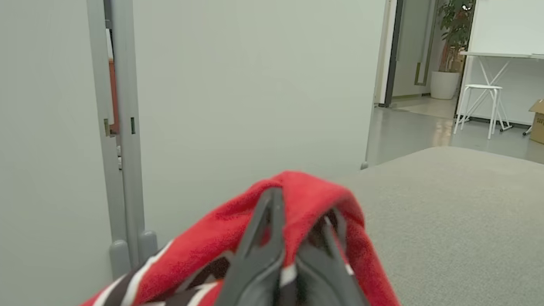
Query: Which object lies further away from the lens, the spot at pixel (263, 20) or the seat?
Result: The spot at pixel (263, 20).
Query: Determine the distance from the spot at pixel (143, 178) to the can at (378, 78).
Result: No can visible.
